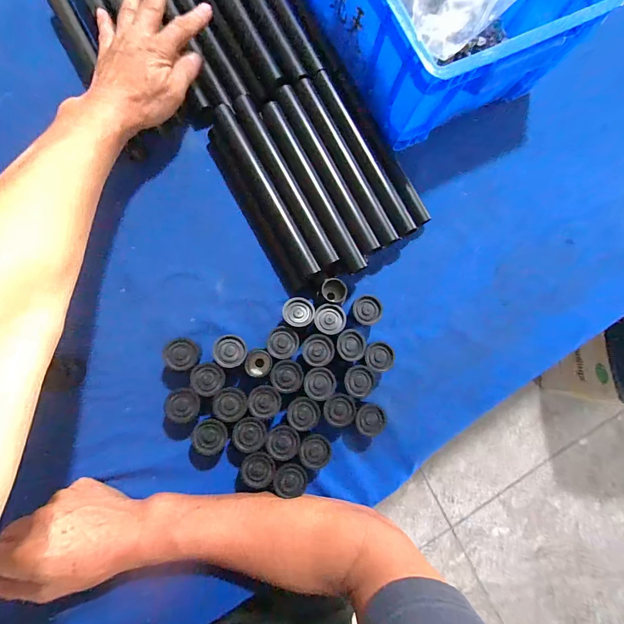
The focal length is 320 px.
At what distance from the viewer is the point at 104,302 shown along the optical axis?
1.202ft

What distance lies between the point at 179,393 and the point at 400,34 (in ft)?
1.407

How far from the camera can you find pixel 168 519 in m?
0.310

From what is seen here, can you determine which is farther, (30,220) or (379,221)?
(379,221)

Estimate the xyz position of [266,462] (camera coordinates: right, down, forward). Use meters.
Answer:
(-0.047, 0.158, 0.335)

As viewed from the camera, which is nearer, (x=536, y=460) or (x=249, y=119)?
(x=249, y=119)

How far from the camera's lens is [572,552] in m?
1.075

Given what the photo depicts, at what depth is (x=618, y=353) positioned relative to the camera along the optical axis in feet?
2.888

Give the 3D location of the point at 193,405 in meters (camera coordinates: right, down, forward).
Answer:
(-0.124, 0.098, 0.335)

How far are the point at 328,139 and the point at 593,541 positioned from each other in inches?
59.75

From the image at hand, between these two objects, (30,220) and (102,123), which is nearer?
(30,220)

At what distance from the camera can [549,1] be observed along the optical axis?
37.9 cm

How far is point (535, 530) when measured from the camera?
3.537 ft

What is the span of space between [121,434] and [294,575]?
22.9cm

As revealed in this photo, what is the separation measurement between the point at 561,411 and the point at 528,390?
0.133 m

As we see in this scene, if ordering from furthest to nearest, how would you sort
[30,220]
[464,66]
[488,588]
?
[488,588]
[464,66]
[30,220]

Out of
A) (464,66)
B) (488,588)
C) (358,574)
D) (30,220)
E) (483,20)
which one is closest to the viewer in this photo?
(30,220)

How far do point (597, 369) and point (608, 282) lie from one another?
2.117 ft

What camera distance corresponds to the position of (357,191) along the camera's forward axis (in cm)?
37.8

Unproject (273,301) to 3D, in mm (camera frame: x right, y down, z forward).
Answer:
(-46, -13, 385)

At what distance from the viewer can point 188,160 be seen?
395 mm

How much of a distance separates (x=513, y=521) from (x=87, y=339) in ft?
4.446

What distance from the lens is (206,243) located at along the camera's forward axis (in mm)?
391
